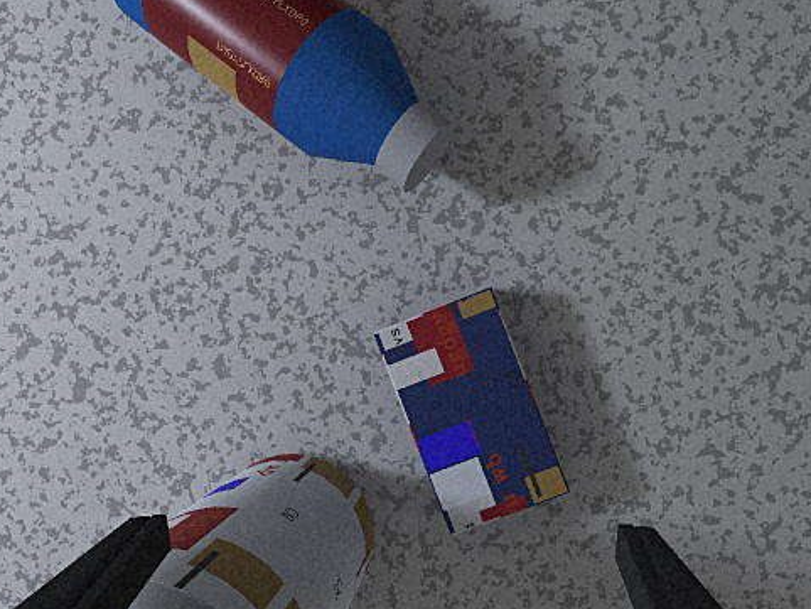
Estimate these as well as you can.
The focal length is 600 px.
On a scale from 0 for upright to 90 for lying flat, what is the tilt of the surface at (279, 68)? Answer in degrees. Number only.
68
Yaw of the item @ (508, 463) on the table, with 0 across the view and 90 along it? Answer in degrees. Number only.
69
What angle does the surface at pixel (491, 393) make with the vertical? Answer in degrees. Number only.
90
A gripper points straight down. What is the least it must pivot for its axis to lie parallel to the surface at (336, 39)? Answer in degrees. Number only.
70
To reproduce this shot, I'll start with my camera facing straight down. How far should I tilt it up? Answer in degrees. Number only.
8
